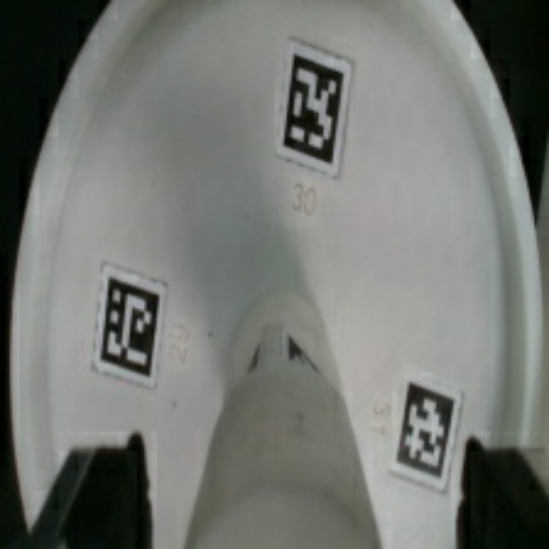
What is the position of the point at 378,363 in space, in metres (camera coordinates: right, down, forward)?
(0.042, 0.022, 0.160)

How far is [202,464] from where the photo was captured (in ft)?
0.529

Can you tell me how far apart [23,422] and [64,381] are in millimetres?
16

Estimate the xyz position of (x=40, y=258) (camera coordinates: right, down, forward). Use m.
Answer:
(-0.088, -0.002, 0.144)

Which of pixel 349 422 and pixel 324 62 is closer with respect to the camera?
pixel 349 422

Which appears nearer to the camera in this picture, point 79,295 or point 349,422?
point 349,422

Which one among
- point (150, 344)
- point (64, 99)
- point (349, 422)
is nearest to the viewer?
point (349, 422)

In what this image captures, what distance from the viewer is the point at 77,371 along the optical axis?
0.156 metres

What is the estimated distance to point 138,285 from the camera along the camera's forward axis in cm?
15.4

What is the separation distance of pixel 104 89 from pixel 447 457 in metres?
0.160

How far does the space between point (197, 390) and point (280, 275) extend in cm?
4.3

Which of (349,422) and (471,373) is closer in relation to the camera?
(349,422)

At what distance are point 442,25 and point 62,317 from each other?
0.513 ft

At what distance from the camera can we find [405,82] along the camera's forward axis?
151mm

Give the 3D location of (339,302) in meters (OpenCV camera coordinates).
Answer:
(0.025, 0.008, 0.158)

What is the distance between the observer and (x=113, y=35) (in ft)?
0.446

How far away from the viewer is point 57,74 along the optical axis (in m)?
0.152

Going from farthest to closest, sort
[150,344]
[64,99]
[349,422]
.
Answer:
[150,344] > [64,99] > [349,422]

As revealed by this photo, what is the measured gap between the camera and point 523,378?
0.156 m

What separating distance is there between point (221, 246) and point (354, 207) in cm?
5.4

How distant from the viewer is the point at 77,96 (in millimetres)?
137

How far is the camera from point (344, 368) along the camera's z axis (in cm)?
16.0

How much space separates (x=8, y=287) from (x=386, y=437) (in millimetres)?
160
